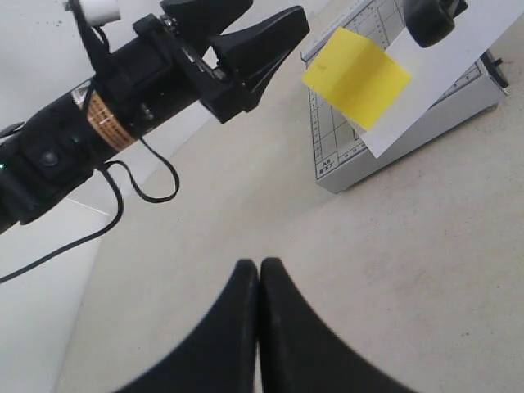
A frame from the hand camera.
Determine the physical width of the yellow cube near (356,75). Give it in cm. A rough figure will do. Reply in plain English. The width across the yellow cube near (356,75) works out to 8 cm.
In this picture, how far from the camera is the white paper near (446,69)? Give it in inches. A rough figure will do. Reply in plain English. The depth of the white paper near (446,69) is 13 in.
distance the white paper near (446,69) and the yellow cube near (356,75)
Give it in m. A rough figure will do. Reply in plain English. Going straight from the white paper near (446,69) to the yellow cube near (356,75) covers 0.07 m.
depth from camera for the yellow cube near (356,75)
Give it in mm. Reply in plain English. Seen from the camera, the yellow cube near (356,75) lies at a depth of 351 mm.
